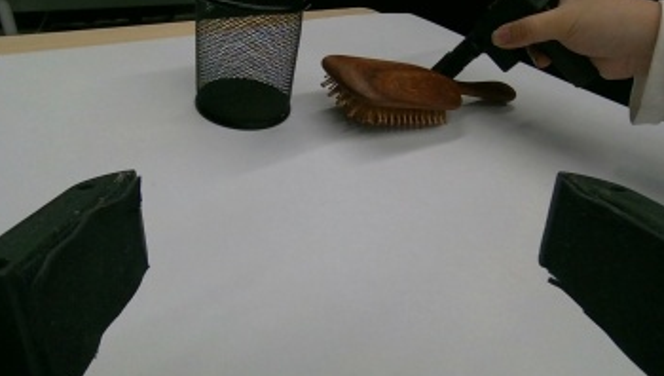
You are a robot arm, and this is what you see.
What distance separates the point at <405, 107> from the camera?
About 36.6 cm
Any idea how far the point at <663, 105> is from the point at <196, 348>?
About 38.9 cm
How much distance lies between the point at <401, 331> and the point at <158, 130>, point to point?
About 22.9 cm
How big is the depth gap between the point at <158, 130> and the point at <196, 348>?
About 12.6 cm
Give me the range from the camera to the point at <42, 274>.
About 5.7 cm
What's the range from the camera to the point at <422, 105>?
About 36.8 cm
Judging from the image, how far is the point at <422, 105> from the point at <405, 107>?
About 1.6 cm
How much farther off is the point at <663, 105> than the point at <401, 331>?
About 12.5 cm
